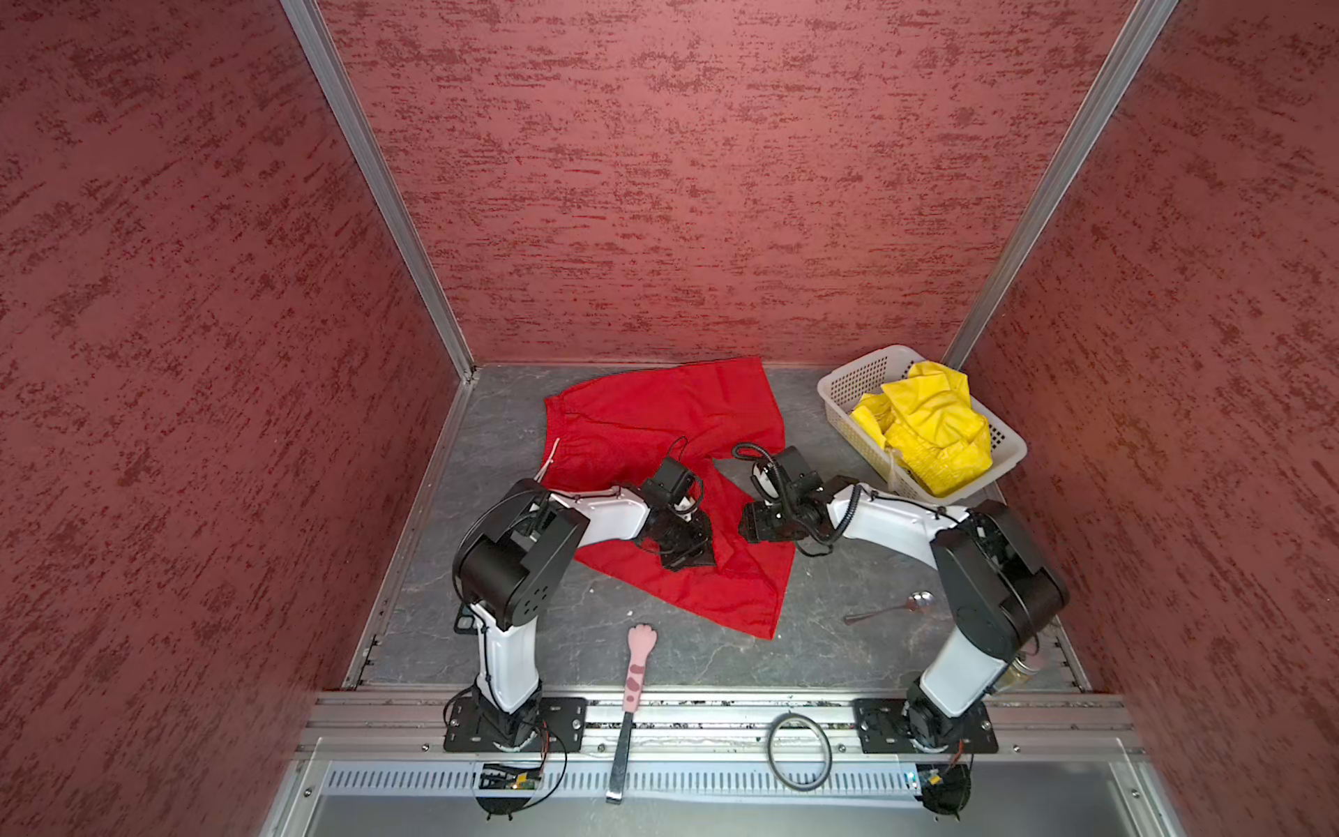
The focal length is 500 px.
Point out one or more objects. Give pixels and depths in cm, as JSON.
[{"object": "pink cat-paw handled knife", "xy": [641, 639], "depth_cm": 81.3}, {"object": "black rubber ring", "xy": [826, 744], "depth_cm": 72.8}]
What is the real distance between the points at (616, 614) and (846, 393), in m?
0.678
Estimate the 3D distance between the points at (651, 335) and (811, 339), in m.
0.383
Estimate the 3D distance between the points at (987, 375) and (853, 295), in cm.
36.0
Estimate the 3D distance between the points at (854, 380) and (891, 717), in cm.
65.4
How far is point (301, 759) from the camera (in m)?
0.726
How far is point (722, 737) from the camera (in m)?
0.745
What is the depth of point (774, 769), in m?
0.709
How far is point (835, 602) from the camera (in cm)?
87.7
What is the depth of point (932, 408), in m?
0.998
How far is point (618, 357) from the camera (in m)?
1.264
